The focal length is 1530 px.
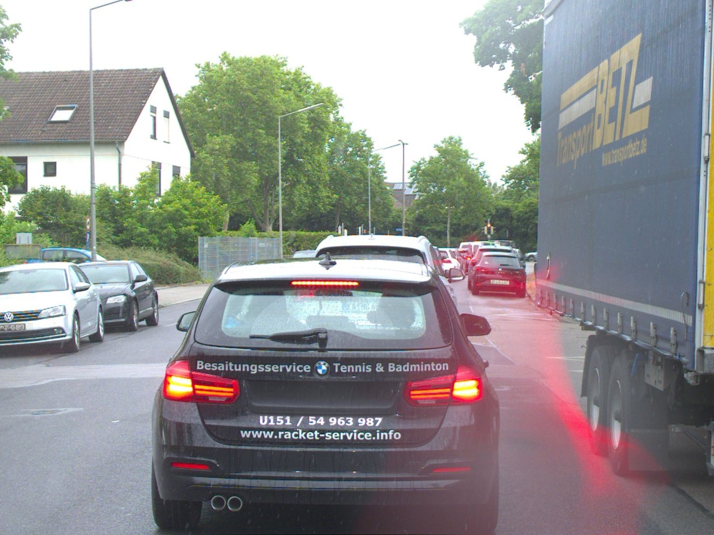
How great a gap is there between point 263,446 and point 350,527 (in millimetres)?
785

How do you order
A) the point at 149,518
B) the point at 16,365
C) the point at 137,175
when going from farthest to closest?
the point at 137,175 → the point at 16,365 → the point at 149,518

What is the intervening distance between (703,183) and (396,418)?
1850 mm

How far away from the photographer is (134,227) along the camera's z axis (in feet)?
216

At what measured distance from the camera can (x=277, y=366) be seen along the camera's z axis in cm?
704

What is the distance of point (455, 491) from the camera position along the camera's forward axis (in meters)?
6.99

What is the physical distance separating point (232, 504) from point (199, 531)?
0.19 meters

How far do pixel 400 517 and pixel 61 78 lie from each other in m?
70.5

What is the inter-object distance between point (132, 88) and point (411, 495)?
222 feet

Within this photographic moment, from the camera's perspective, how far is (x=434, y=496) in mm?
7035

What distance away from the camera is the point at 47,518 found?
27.9 feet

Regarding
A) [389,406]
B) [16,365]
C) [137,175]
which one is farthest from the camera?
[137,175]

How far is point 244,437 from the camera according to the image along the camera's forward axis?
23.1 ft

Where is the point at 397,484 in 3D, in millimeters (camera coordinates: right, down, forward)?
(185, 981, 6952)

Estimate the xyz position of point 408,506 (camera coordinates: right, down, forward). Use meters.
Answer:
(0.24, 1.08, 6.99)

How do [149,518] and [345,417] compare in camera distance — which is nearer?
[345,417]

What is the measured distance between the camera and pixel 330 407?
705 cm

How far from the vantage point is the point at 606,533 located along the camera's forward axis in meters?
8.09

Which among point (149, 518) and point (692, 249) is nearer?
point (692, 249)

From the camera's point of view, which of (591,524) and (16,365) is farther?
(16,365)

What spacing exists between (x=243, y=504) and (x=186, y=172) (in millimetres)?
71313

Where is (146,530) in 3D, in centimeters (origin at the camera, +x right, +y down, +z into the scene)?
(-97, 121, 704)

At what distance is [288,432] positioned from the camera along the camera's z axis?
7.03 m
